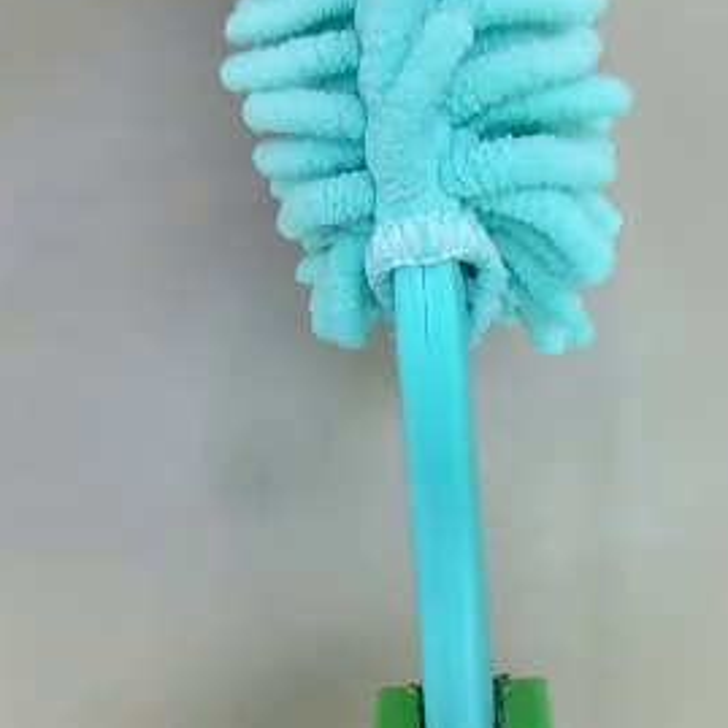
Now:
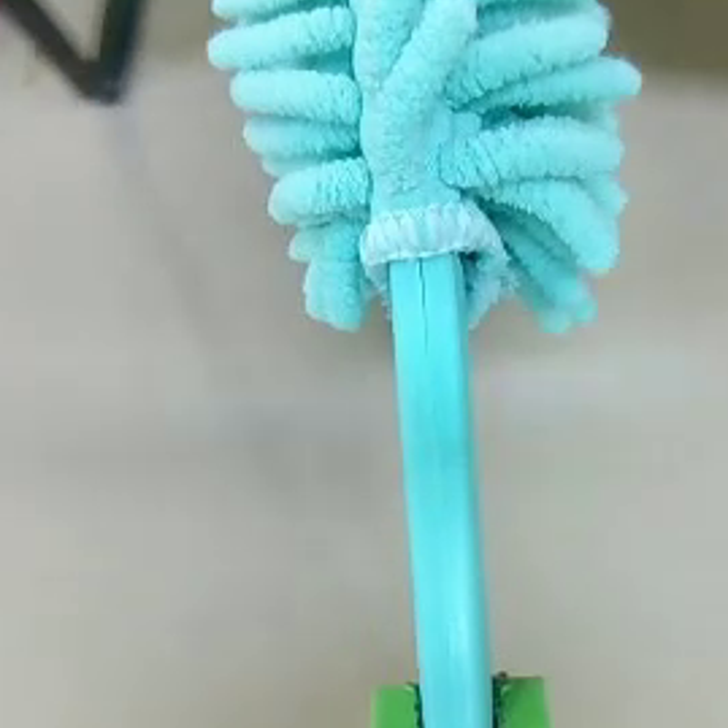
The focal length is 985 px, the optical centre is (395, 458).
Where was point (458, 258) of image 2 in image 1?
moved
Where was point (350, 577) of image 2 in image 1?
out of view
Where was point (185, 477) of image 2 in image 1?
out of view
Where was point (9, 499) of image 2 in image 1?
out of view
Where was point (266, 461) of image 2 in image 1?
out of view
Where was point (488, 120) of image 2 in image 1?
moved
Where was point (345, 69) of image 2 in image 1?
moved
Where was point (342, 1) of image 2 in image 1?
moved
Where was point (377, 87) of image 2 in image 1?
moved
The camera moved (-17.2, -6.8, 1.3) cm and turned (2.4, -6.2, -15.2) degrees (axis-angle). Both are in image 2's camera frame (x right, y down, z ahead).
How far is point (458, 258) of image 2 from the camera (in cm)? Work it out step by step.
Same point in image 1: it moved, so can't triangulate
Depth: about 12.8 cm
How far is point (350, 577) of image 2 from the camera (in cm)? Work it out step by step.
Same point in image 1: out of view, so can't triangulate
Depth: about 27.3 cm
